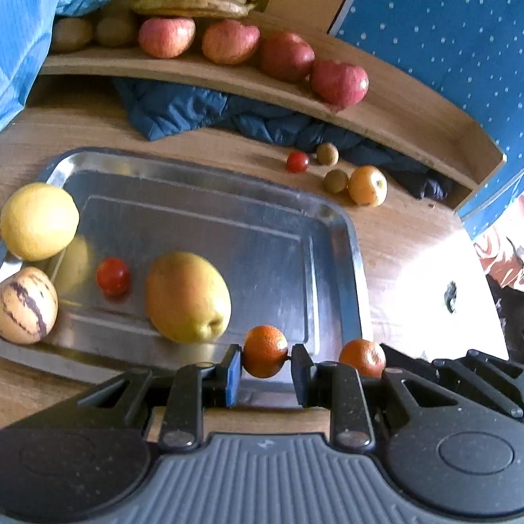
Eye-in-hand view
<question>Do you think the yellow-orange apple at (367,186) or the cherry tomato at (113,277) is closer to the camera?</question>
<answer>the cherry tomato</answer>
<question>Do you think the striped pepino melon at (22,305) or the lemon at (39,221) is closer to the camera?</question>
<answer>the striped pepino melon</answer>
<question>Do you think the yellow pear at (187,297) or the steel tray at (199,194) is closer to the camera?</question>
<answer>the yellow pear</answer>
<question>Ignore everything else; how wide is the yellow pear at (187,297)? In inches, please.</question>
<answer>about 2.0 inches</answer>
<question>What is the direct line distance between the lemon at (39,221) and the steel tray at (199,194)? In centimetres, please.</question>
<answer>about 14.4 centimetres</answer>
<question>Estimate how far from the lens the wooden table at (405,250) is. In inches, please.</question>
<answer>about 12.3 inches</answer>
